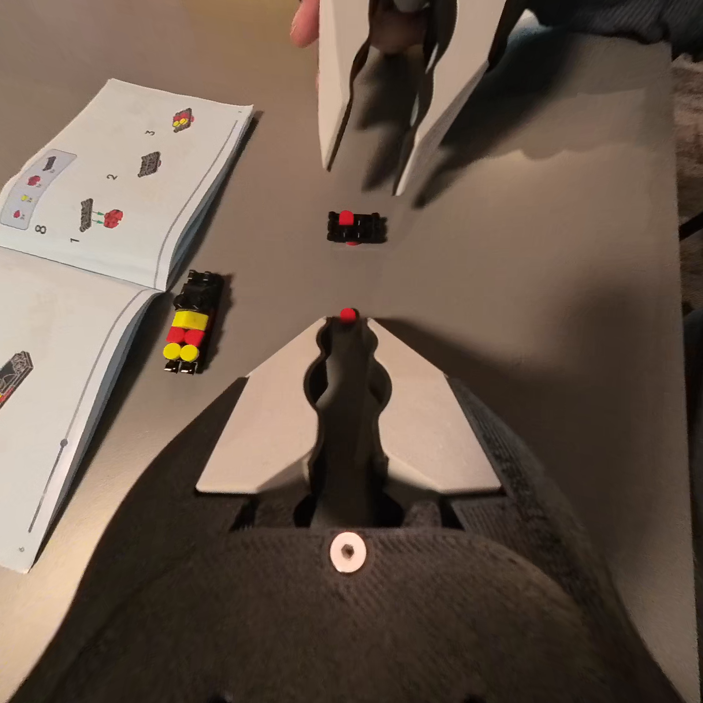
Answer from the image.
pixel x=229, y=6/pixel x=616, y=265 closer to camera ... pixel x=616, y=265
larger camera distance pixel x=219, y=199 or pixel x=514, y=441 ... pixel x=219, y=199
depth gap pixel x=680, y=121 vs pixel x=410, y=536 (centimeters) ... 110.9
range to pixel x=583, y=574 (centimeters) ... 5.1
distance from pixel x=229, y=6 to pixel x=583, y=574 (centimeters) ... 36.9
